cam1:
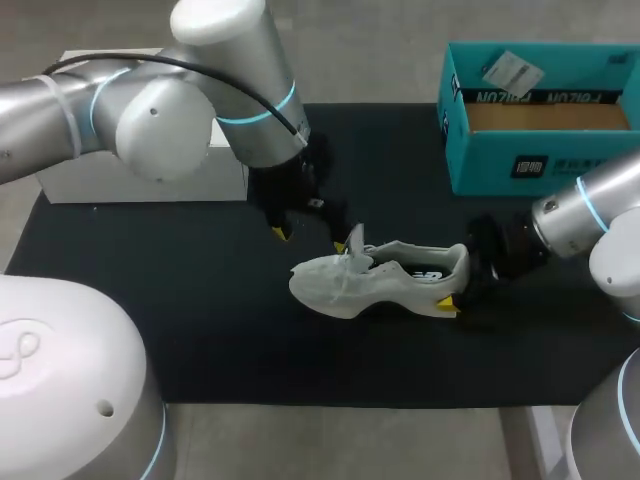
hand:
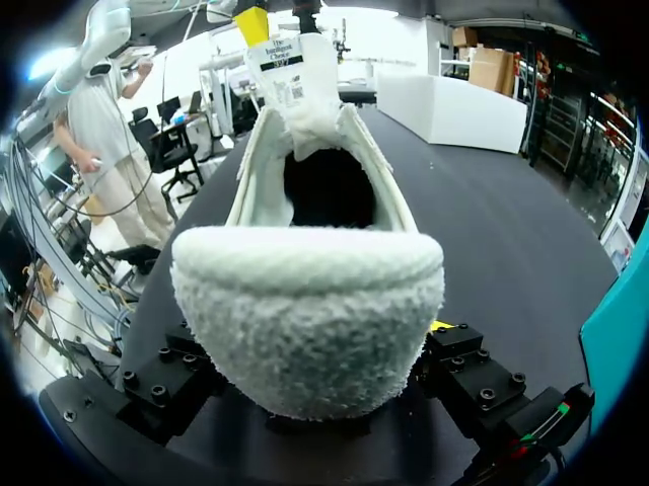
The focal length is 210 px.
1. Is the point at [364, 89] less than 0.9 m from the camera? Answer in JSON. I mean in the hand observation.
{"answer": false}
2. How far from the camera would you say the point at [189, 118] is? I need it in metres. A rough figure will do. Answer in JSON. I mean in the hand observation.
{"answer_m": 1.4}
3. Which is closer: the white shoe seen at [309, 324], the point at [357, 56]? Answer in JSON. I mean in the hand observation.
{"answer": "white shoe seen at [309, 324]"}
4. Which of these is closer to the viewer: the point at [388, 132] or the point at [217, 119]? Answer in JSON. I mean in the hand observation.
{"answer": "point at [388, 132]"}
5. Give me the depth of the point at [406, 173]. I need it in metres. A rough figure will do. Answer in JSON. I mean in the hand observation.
{"answer_m": 0.3}
